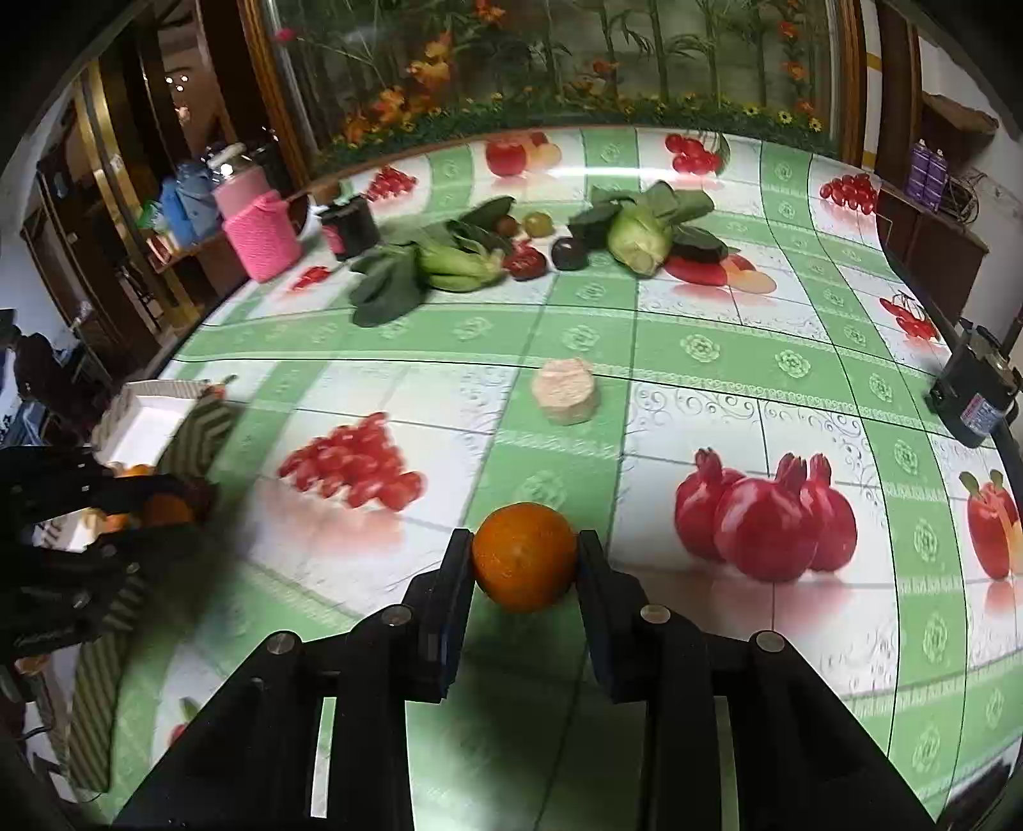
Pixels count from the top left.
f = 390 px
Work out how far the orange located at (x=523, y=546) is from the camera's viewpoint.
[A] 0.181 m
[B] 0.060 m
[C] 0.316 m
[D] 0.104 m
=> D
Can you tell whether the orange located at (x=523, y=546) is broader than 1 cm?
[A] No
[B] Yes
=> B
